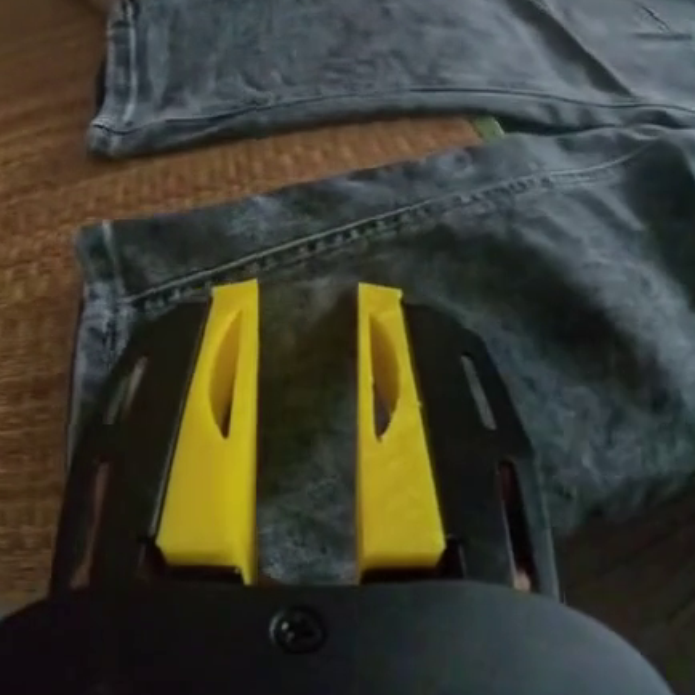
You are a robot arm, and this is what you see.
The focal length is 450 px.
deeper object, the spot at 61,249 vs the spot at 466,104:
spot at 466,104
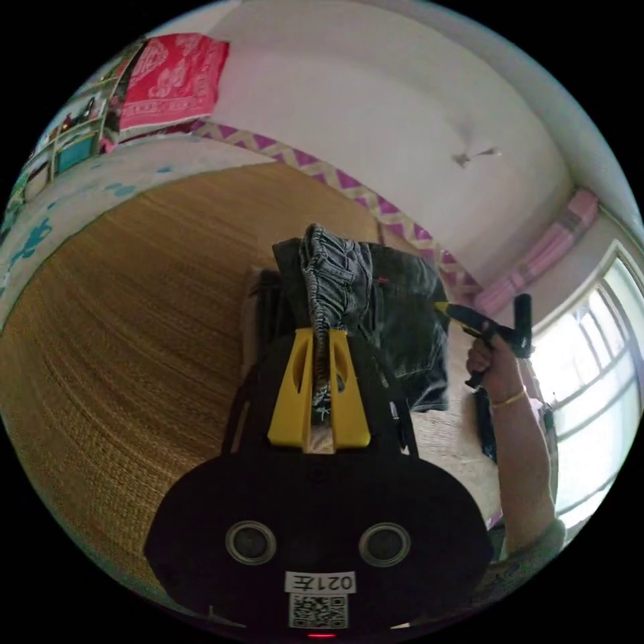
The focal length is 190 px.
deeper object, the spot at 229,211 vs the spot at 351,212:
spot at 351,212
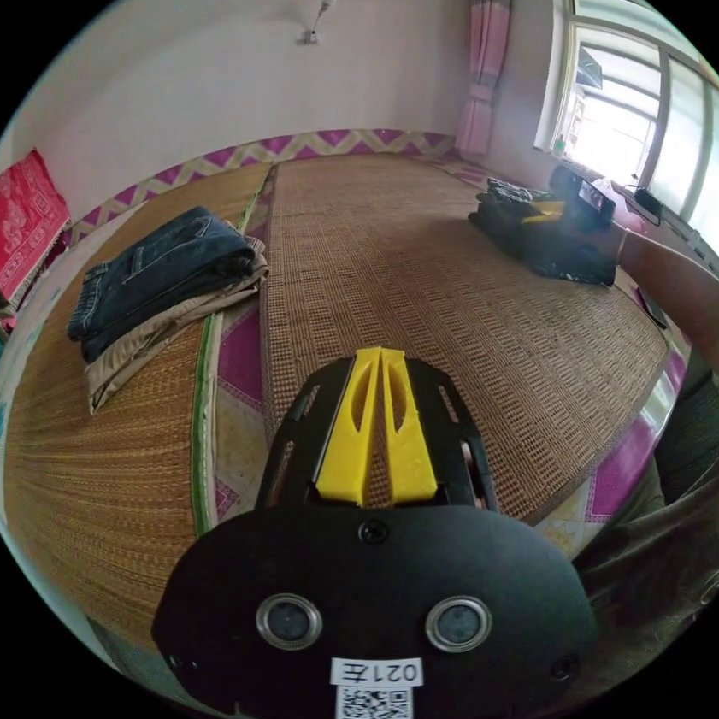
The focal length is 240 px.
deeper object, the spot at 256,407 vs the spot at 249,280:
spot at 249,280
